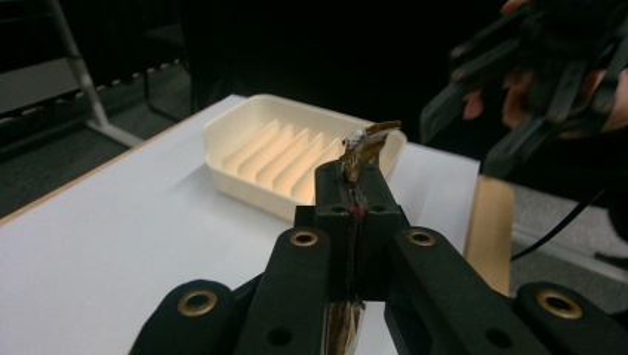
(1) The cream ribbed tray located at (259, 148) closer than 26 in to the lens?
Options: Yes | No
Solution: Yes
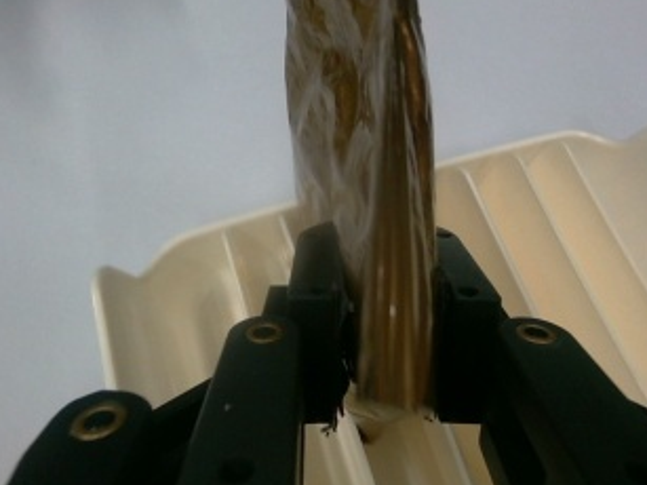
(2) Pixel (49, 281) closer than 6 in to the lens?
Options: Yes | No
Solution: No
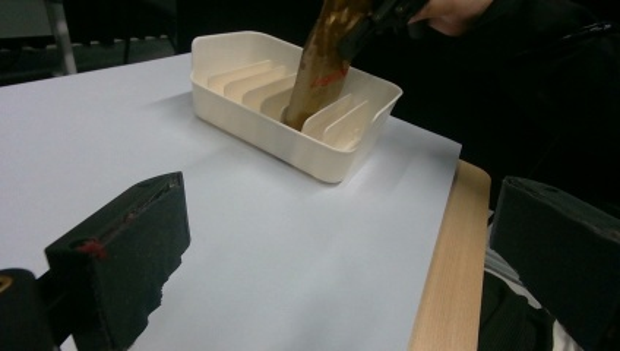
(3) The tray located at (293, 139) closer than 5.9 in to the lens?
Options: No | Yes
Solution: No
